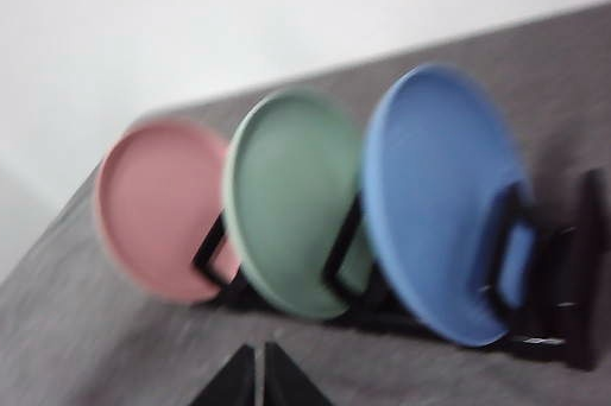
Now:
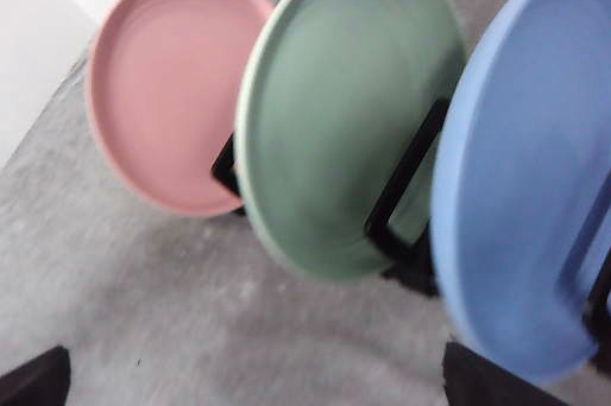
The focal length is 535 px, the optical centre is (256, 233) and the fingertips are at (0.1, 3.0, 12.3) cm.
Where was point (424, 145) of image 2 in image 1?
[356, 219]
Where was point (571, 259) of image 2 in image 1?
[472, 271]
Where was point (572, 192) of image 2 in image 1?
[461, 225]
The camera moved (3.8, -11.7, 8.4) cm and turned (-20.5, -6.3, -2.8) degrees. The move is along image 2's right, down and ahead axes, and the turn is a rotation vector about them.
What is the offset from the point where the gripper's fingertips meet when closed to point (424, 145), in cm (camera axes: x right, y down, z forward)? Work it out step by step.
In image 1: (356, 219)
Lens distortion: small
Without the rotation = (356, 219) rotated by (20.5, 6.3, 2.8) degrees = (435, 21)
Shift in y = 21 - 145 = -124 px
Pixels from centre = 21 - 233 = -212 px
Depth = (focal length · move down - pixels from centre · move ahead) / shift = (535 · (-11.7) - (-212) · 8.4) / (-124) = (-6259.5 - (-1780.8)) / (-124) = -4478.7 / (-124) = 36.1 cm
Right of the camera = (x - centre x) · depth / focal length = (424 - 256) · 36.1 / 535 = 11.3 cm
Down from the camera = (y - centre y) · depth / focal length = (145 - 233) · 36.1 / 535 = -5.9 cm
Offset = (right, down, depth) - fingertips = (11.3, -5.9, 36.1) - (0.1, 3.0, 12.3) = (11.2, -8.9, 23.8) cm
Is that point where the fingertips would close? no
